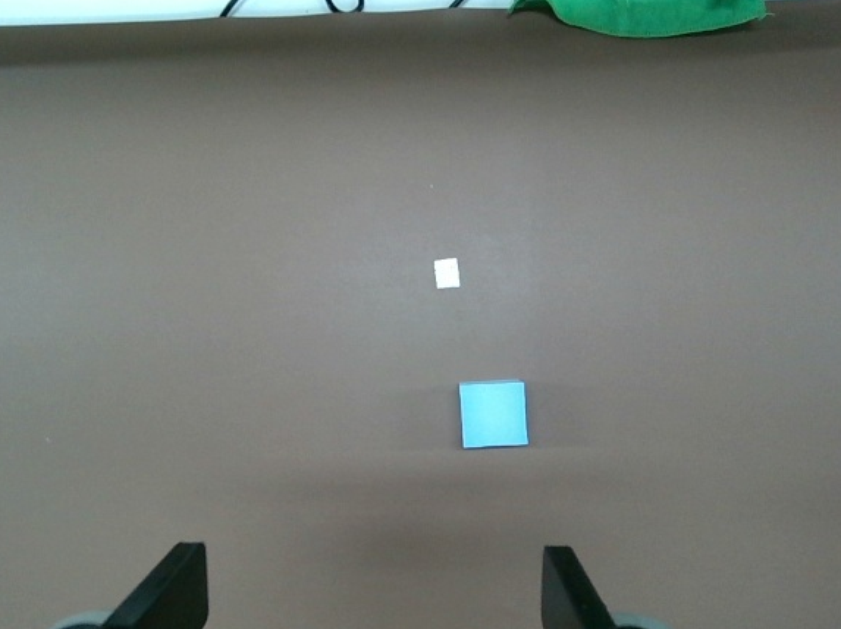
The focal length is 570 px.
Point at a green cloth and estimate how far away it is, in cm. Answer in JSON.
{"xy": [636, 6], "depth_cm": 55.5}
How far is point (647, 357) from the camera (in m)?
0.57
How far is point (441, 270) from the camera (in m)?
0.58
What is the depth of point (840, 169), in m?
0.55
